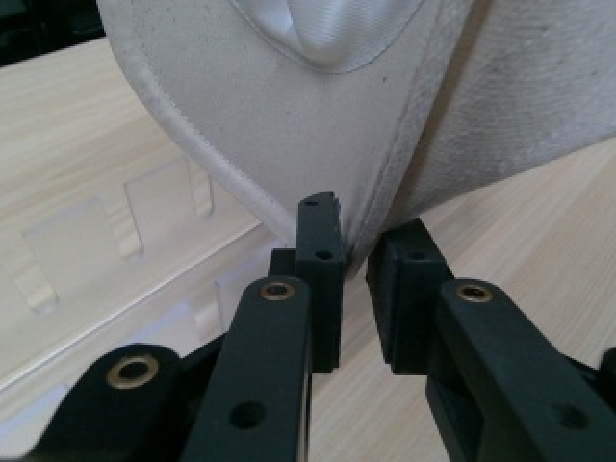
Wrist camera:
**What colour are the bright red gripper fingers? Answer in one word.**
Black

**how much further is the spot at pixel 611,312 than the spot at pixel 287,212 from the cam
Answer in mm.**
71

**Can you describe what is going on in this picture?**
A black two-fingered gripper is closing around the corner of a pale grey fabric item with stitched edges. Beneath it is a light wood-grain surface, and a clear plastic piece with rectangular cutouts or panels lies to the left.

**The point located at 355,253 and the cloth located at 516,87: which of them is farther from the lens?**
point located at 355,253

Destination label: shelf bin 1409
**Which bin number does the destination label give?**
The destination label gives bin number 1409.

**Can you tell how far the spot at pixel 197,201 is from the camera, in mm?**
206

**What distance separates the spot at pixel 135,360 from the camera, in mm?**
59

